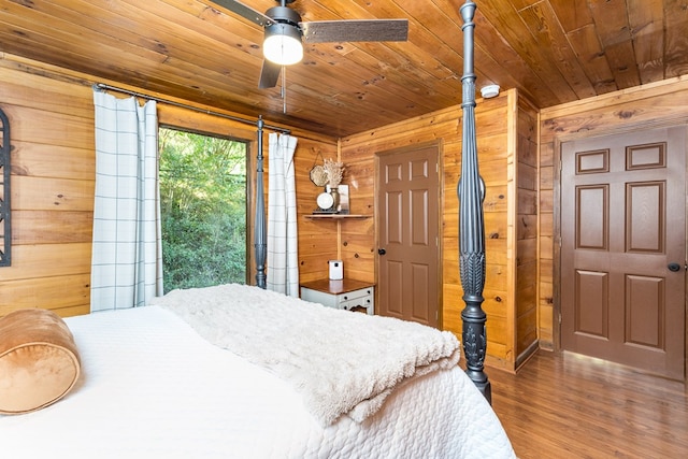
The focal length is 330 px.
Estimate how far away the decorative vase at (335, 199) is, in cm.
371.1
